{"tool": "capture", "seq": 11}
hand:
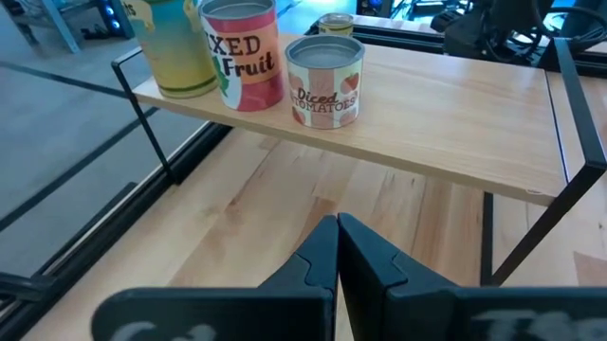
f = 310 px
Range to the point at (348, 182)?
42.2cm
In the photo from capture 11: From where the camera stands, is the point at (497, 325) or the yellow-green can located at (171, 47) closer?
The point at (497, 325)
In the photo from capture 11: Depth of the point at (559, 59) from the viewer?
27.6cm
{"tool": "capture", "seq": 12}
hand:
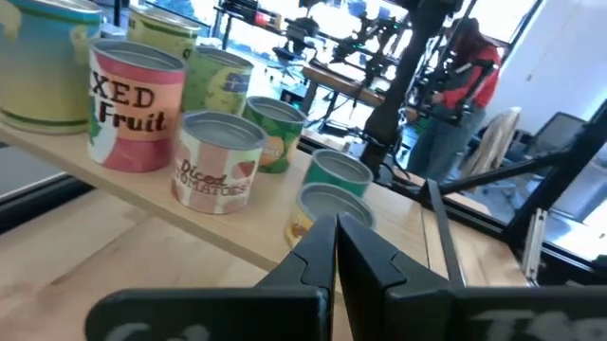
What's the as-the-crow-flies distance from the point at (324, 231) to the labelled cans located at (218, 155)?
13.8cm
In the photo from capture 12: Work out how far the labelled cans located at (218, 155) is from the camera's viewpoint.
20.7cm
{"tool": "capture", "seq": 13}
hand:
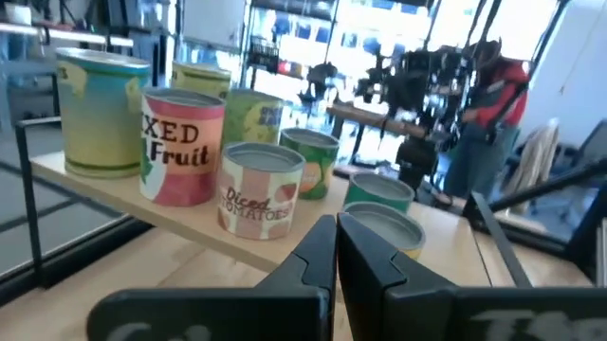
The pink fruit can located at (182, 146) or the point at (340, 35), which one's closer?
The pink fruit can located at (182, 146)
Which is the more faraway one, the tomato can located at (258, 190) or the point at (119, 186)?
The point at (119, 186)
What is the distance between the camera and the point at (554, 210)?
340.3cm
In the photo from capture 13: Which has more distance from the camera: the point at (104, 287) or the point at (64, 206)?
The point at (64, 206)
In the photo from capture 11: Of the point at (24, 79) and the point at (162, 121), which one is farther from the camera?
The point at (24, 79)
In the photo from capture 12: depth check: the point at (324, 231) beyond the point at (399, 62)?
No
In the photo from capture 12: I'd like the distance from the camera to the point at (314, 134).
88.0cm
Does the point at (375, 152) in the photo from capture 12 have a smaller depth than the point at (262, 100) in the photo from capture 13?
No
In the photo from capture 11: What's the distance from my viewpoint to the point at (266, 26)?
24.9cm
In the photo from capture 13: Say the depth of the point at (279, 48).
403.0cm
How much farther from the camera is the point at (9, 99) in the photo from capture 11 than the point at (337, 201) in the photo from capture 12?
207.8cm
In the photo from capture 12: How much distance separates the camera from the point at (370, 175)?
30.9cm
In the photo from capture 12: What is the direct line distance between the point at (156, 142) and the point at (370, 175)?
19.7cm
